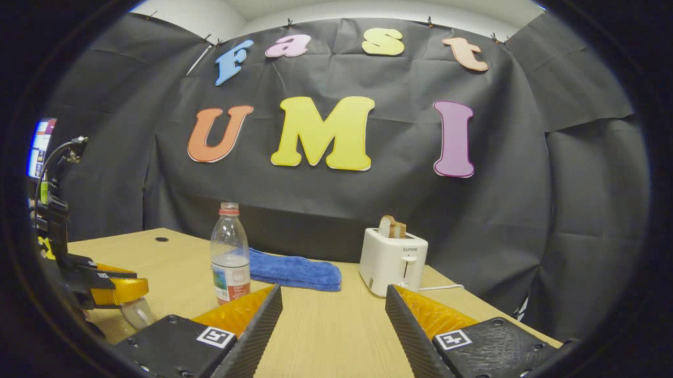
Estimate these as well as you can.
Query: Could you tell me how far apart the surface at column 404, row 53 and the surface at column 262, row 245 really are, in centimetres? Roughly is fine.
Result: Just about 109 cm.
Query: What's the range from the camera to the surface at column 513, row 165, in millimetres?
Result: Depth: 523 mm.
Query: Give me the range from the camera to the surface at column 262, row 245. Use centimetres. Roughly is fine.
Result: It's 72 cm away.
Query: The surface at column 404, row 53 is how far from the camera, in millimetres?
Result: Looks like 703 mm.
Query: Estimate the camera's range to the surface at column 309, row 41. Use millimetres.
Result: The depth is 819 mm.
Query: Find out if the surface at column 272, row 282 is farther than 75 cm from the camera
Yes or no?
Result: no
